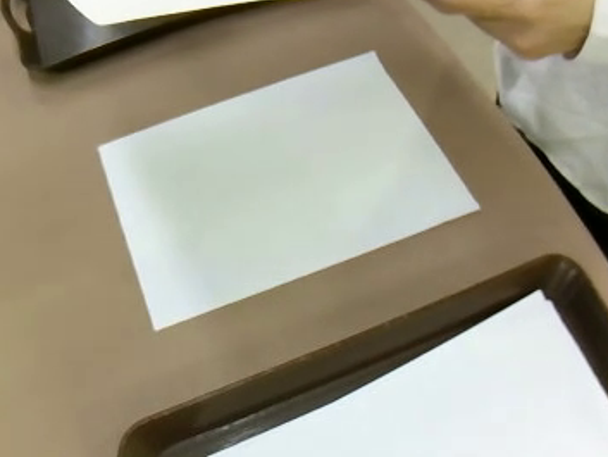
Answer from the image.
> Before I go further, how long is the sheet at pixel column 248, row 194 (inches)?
About 11.6 in.
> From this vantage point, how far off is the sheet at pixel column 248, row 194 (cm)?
54.3 cm, roughly.
